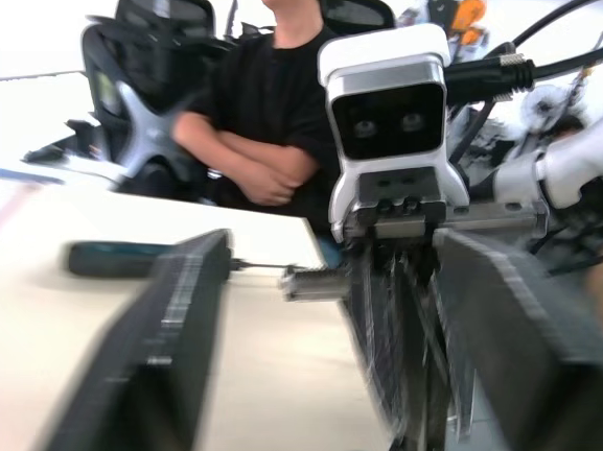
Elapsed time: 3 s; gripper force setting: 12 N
Input: Looking at this photo, what's the depth of the point at (513, 265), in cm? Roughly is fine.
Output: 7 cm.
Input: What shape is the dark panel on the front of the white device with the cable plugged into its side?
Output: The dark panel is a rectangle with rounded corners.
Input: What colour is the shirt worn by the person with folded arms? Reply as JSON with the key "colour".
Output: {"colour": "black"}
Input: Find the distance between the point at (358, 235) and the camera. (in cm) Roughly is fine.
Output: 17 cm.
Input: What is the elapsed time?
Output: 3 s
Input: distance from camera to the person @ (273, 124), in cm? Roughly is fine.
Output: 91 cm.
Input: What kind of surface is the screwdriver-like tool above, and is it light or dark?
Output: A light-coloured tabletop
